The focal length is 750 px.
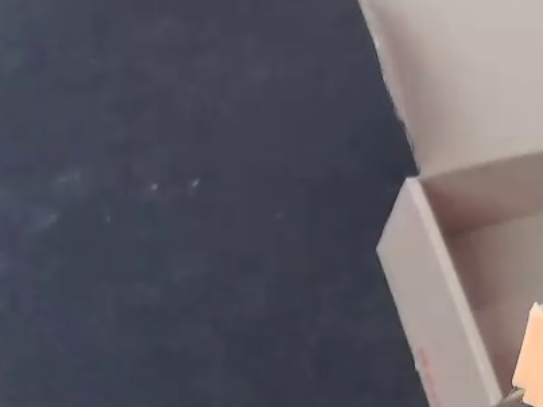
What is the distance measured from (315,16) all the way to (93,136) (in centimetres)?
19.0

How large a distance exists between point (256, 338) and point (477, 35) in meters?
0.216

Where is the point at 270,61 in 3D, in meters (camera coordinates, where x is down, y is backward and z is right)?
(-0.100, -0.519, -0.001)

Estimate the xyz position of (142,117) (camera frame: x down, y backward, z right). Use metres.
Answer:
(-0.057, -0.488, -0.086)

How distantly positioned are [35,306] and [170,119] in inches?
6.07

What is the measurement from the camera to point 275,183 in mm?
471

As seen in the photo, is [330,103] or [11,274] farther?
[330,103]

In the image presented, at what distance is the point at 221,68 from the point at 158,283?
0.166 m

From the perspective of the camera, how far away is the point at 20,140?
1.548ft

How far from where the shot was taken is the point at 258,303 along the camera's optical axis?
431mm

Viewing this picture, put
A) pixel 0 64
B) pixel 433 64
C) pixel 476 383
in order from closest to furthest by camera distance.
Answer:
pixel 476 383 < pixel 433 64 < pixel 0 64

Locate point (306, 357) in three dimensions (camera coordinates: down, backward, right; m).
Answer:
(0.088, -0.418, 0.020)

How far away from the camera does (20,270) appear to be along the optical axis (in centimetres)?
42.8

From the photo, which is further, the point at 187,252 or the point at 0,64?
the point at 0,64

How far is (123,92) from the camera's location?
497 mm

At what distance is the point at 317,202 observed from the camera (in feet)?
1.531

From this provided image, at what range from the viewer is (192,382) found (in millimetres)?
406

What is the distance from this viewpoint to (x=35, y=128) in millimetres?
477

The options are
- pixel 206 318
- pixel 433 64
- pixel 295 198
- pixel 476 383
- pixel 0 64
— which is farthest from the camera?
pixel 0 64

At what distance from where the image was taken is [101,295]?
42.5cm

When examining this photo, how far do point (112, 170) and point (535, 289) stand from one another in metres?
0.281

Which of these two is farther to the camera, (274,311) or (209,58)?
(209,58)

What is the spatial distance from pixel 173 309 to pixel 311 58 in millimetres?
209
